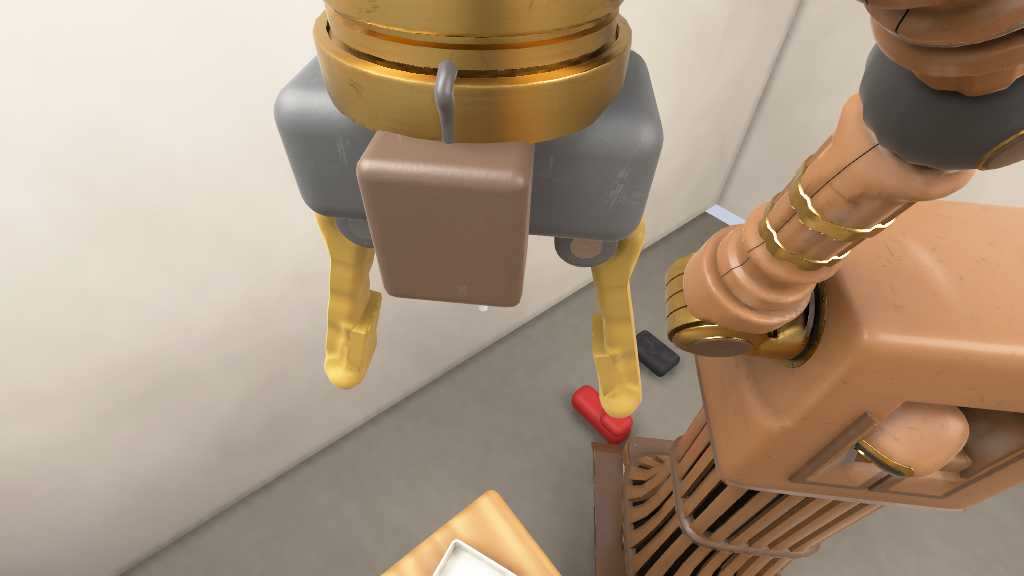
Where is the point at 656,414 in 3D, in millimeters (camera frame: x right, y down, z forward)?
(497, 435, 1629)

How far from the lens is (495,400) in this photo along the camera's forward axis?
5.414 feet

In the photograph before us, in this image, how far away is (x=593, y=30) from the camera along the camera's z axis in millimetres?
89

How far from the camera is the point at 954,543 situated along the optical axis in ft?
4.485

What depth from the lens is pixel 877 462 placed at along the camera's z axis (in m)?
0.511

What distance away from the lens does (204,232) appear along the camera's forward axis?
881mm

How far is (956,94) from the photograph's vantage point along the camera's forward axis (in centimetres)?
20.9

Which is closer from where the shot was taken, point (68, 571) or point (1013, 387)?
point (1013, 387)

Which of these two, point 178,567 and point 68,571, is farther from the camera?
point 178,567

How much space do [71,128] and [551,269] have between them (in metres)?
1.362

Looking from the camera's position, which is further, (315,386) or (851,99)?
(315,386)

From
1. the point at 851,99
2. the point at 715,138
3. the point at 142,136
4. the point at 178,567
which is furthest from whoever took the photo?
the point at 715,138

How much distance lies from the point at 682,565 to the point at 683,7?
146.3 centimetres

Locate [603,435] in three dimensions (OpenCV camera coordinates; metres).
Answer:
(0.296, 0.477, 1.531)

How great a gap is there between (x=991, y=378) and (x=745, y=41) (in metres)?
1.683

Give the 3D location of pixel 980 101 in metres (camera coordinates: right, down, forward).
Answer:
(0.203, -0.081, 0.206)

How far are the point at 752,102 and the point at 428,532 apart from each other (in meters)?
2.101

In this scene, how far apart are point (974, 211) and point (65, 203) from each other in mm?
1218

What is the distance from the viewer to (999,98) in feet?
0.663

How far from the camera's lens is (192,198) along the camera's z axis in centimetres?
83.4

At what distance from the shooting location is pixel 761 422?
55.4 centimetres

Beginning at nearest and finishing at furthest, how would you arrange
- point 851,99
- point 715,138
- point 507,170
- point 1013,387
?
point 507,170 < point 851,99 < point 1013,387 < point 715,138

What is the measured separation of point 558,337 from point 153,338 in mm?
1279
